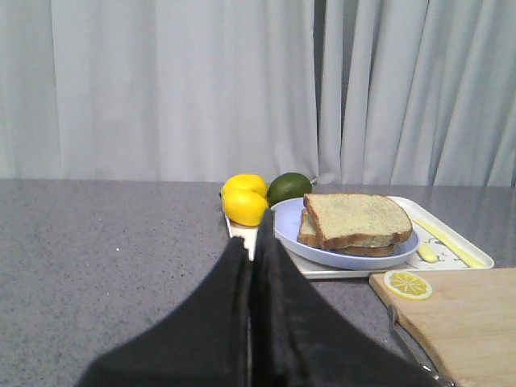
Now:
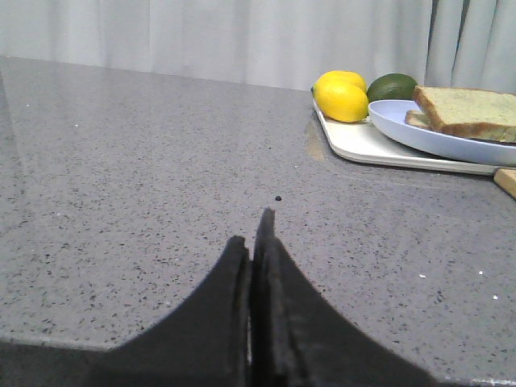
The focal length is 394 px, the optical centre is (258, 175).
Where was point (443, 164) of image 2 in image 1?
[328, 274]
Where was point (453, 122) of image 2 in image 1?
[332, 235]
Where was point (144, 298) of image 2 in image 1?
out of view
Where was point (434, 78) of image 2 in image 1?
[327, 162]
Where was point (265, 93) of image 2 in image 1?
[179, 191]
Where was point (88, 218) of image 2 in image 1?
out of view
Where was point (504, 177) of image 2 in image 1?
[374, 283]
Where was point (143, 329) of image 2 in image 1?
out of view
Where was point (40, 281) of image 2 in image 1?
out of view
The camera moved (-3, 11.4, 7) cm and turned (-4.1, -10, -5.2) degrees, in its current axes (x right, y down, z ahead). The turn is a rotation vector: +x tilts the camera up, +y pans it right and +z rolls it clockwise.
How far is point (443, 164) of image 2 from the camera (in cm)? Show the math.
Same point in image 1: (328, 274)
Lens distortion: small
With the camera's turn undone = (328, 274) rotated by (4.1, 10, 5.2) degrees = (392, 258)
Parallax in y = 258 - 164 = 94 px
Pixels from centre = 258 - 175 = 83 px
Depth = (focal length × move down - pixels from centre × move ahead) / parallax = (394 × 11.4 - 83 × 7) / 94 = (4491.6 - 581) / 94 = 3910.6 / 94 = 41.6 cm
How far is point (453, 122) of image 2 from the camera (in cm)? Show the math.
Same point in image 1: (332, 235)
Lens distortion: small
With the camera's turn undone = (332, 235) rotated by (4.1, 10, 5.2) degrees = (400, 218)
Parallax in y = 218 - 122 = 96 px
Pixels from centre = 218 - 175 = 43 px
Depth = (focal length × move down - pixels from centre × move ahead) / parallax = (394 × 11.4 - 43 × 7) / 96 = (4491.6 - 301) / 96 = 4190.6 / 96 = 43.7 cm
